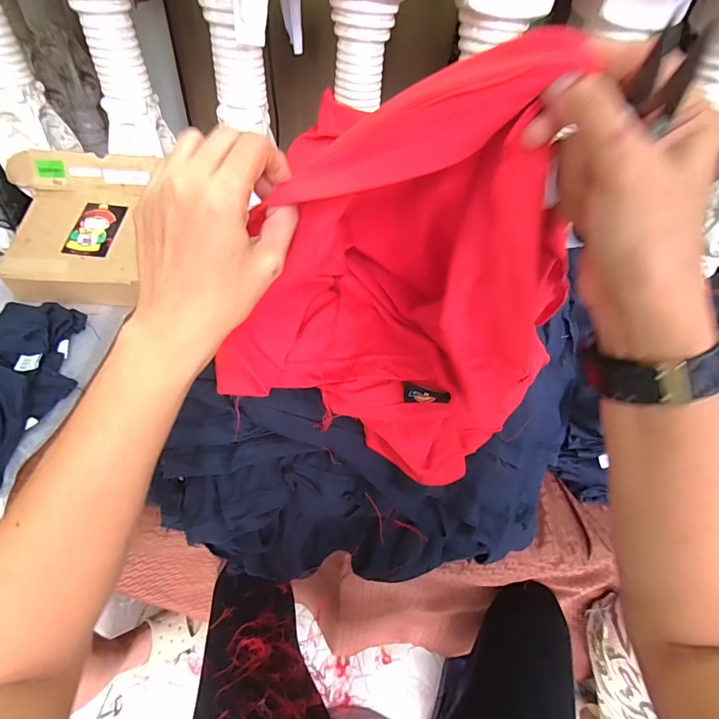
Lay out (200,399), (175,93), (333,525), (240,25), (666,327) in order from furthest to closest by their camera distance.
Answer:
(175,93), (240,25), (333,525), (200,399), (666,327)

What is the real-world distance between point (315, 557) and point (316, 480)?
0.435 ft

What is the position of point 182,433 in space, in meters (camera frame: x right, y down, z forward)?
(-0.178, 0.075, 0.415)

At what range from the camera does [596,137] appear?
17.8 centimetres

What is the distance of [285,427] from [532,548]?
1.278 feet

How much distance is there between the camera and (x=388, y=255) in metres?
0.355

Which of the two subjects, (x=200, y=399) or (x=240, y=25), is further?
(x=240, y=25)

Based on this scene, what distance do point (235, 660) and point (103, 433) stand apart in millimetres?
476

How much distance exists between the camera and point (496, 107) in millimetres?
198

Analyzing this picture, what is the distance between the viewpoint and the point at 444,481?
36.1 centimetres

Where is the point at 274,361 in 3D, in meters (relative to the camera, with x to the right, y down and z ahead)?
(-0.075, 0.002, 0.365)

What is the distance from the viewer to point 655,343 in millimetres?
199

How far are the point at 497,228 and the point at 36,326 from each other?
72.3 centimetres

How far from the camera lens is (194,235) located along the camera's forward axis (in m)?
0.226

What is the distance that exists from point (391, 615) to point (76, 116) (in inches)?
60.09

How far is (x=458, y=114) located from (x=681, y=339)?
0.151 metres

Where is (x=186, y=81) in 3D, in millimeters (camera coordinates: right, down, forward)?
(-487, -784, 1165)

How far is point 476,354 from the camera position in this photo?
272 millimetres

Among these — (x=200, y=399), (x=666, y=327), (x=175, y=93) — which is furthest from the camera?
(x=175, y=93)

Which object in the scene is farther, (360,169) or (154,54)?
(154,54)

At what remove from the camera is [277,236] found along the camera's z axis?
26.0 centimetres

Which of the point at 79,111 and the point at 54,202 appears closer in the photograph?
the point at 54,202

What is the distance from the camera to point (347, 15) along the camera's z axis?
0.637m
